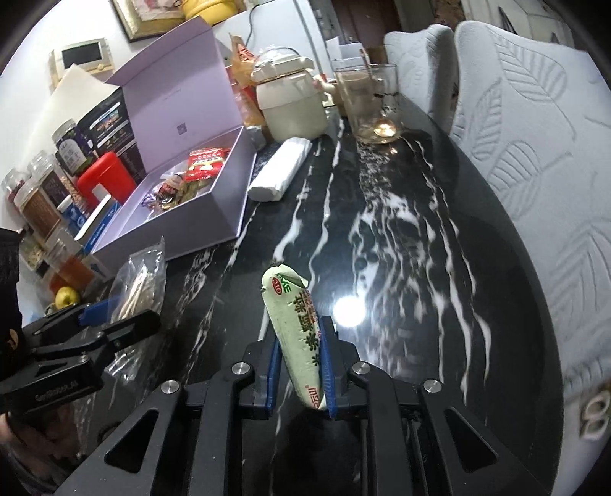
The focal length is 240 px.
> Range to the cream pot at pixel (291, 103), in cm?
28.2 centimetres from the camera.
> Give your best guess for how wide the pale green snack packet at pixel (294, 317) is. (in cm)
It measures about 1.8 centimetres.
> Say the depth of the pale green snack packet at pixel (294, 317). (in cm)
I'd say 9.5 centimetres.
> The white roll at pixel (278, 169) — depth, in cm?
26.4 centimetres, roughly.
